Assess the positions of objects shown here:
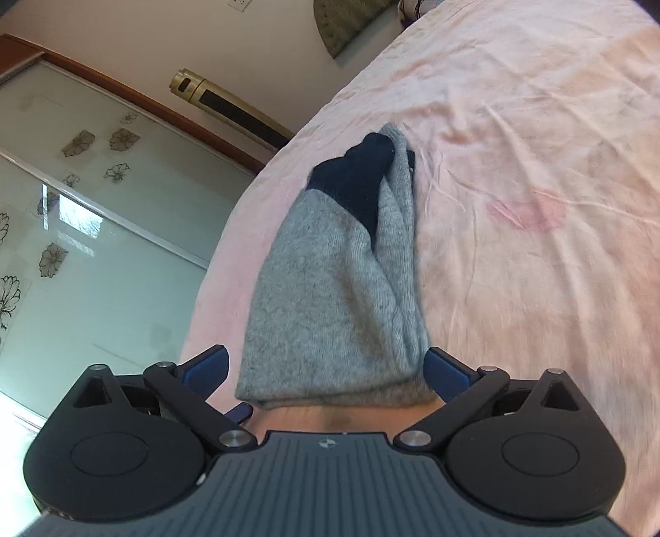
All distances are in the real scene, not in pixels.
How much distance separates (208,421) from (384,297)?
142mm

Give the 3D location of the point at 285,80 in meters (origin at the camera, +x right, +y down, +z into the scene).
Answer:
(-0.195, -0.929, 1.240)

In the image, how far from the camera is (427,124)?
26.8cm

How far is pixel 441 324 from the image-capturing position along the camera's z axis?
17.0cm

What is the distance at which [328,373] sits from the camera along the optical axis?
20.0cm

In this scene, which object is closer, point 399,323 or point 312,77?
point 399,323

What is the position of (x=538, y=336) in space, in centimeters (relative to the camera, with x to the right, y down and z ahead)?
(9.8, 2.8, 11.6)

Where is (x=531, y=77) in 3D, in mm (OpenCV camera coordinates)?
(162, -157, 164)

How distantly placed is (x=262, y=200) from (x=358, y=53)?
991 millimetres

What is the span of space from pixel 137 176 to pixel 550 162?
55.99 inches

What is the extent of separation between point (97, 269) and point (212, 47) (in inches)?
44.05

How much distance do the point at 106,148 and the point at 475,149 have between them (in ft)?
4.863

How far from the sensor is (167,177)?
1.231 meters

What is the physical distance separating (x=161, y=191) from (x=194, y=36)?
0.789 meters

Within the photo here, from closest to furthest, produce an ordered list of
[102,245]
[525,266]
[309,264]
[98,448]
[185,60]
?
[98,448] < [525,266] < [309,264] < [102,245] < [185,60]

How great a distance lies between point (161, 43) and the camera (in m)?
1.030

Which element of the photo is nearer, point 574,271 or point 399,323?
point 574,271

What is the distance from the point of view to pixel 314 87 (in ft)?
4.161

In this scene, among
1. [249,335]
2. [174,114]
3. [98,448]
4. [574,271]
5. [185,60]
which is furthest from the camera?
[174,114]

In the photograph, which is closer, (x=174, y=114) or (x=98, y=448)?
(x=98, y=448)

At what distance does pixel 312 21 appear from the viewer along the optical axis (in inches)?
39.41

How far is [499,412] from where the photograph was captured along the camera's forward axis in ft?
0.241

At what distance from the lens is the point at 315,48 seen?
1106 millimetres
